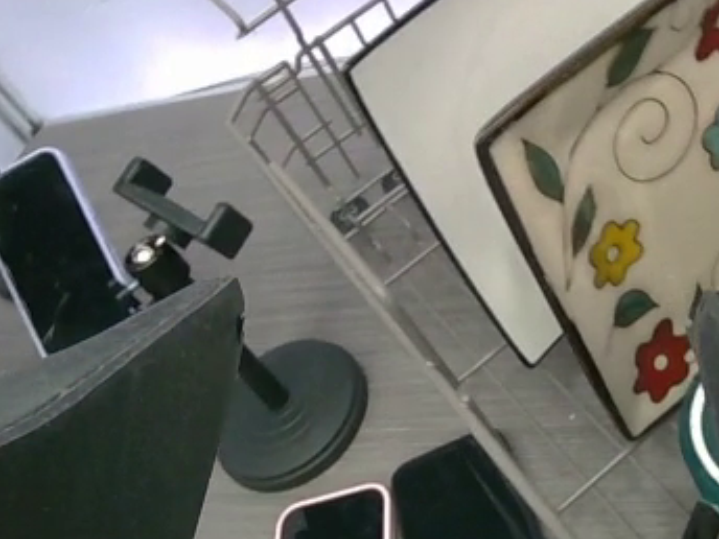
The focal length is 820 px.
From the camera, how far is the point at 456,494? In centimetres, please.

approx. 47.9 cm

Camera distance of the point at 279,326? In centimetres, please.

approx. 65.0 cm

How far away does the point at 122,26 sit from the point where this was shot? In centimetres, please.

approx. 96.4 cm

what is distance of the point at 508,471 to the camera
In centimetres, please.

approx. 31.0 cm

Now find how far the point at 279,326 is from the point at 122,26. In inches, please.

approx. 19.5 in

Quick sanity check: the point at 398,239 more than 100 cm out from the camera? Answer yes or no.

no

